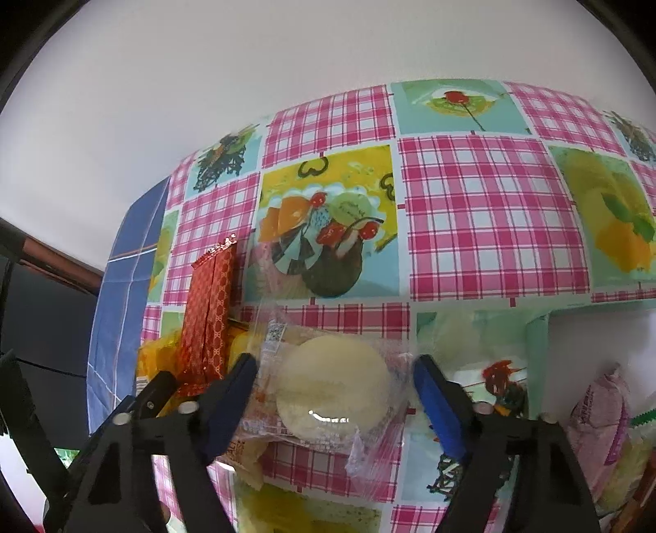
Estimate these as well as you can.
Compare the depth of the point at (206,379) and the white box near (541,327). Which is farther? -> the point at (206,379)
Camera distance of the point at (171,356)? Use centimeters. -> 16.2 centimeters
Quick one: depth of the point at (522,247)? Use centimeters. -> 11.6 centimeters
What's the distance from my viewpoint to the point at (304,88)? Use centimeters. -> 19.6 centimeters
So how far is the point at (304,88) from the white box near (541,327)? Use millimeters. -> 276 millimeters
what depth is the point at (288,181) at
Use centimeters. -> 19.2 centimeters
